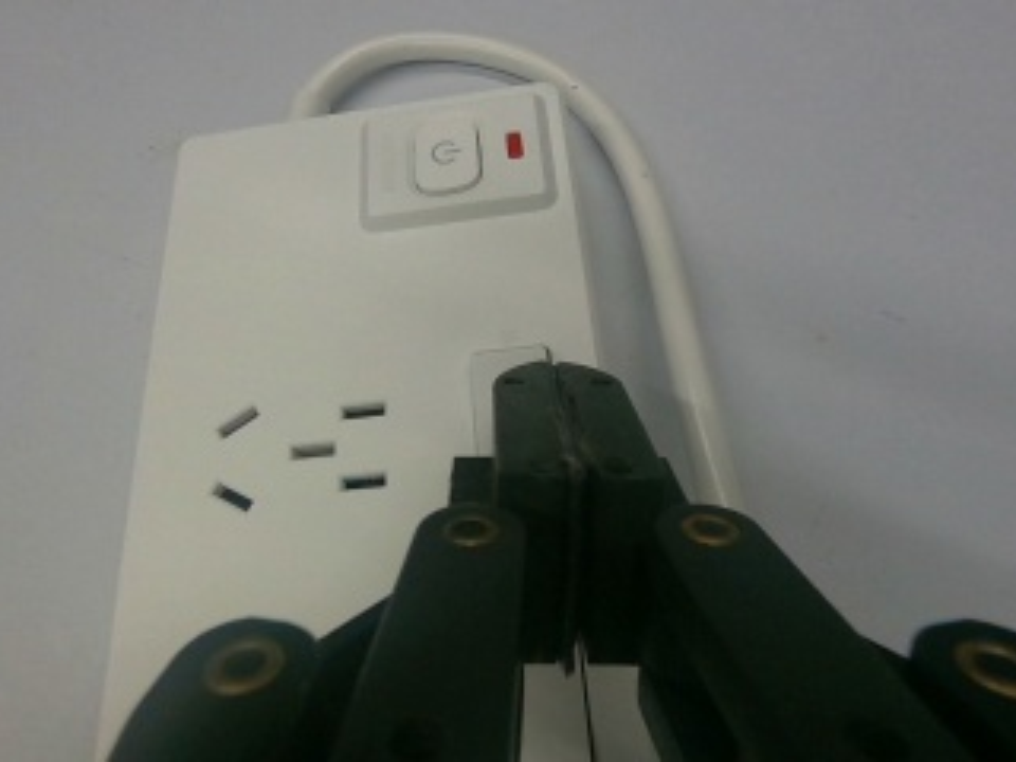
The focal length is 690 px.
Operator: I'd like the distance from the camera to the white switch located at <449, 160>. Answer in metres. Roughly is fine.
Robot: Roughly 0.14 m from the viewpoint.
